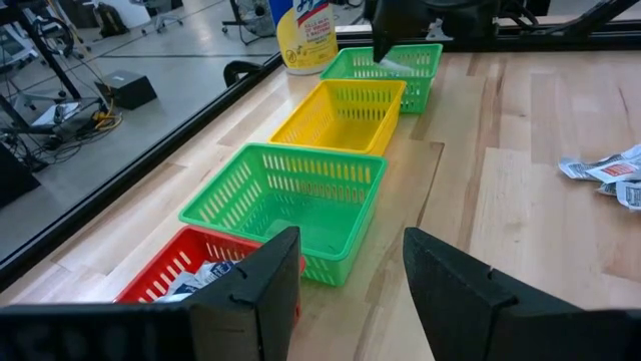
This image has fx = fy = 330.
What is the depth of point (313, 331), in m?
0.23
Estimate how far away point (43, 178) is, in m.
2.22
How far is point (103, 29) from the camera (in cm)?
479.0
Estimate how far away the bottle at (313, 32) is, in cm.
57.6
